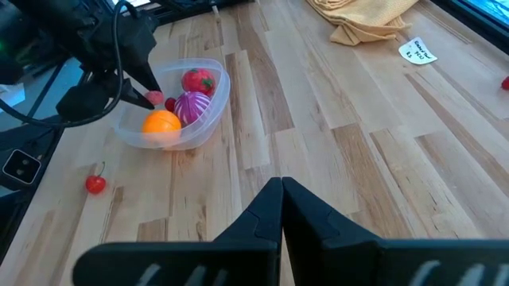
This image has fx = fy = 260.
How far apart sideways are the gripper tips and the red tomato at (199,82), and in what direction?
Answer:
Left: 10.3 cm
Is the red tomato at (199,82) beyond where the jaws end up after a 55 cm advance along their pointing direction?
Answer:
No
Is the gripper going to be short of the paper label at (414,51) even after moving 73 cm in the direction it points?
Answer:
No
What is the up/down distance the TCP must travel in the tool frame to align with the red tomato at (199,82)?
Answer:
Up: 0.6 cm
Is the container at (128,115) right of the gripper or left of it?
Answer:
Left
What horizontal-and-vertical displacement aligns the gripper with the paper label at (414,51)?
Answer:
Right: 23.3 cm and up: 5.1 cm
How far ahead of the fingertips is the container at (128,115), measured along the gripper's pointing direction?
Answer:
31.7 cm
